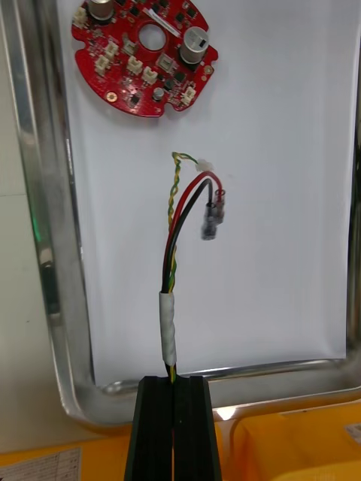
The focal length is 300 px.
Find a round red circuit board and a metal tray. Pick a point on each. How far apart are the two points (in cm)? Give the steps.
Round red circuit board: at (143, 61), depth ≈ 19.0 cm
Metal tray: at (37, 225), depth ≈ 18.6 cm
Difference in the image plane ≈ 12.6 cm
Depth difference = 19.0 - 18.6 = 0.4 cm
Distance = √(difference in the image plane² + depth difference²) = √(12.6² + 0.4²) = 12.6 cm
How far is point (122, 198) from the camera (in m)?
0.215
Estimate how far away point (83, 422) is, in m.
0.214
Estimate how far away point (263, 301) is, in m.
0.241
